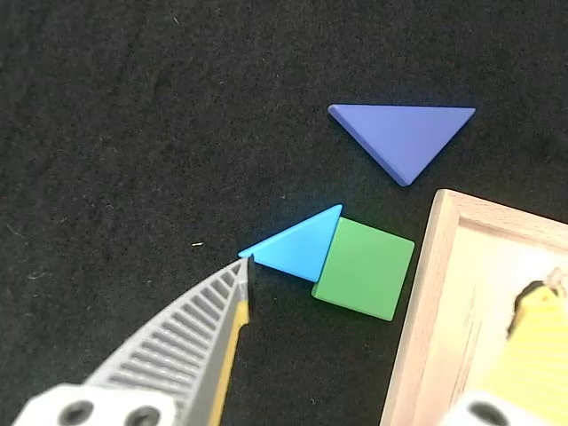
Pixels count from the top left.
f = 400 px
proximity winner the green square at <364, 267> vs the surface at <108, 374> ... The surface at <108, 374>.
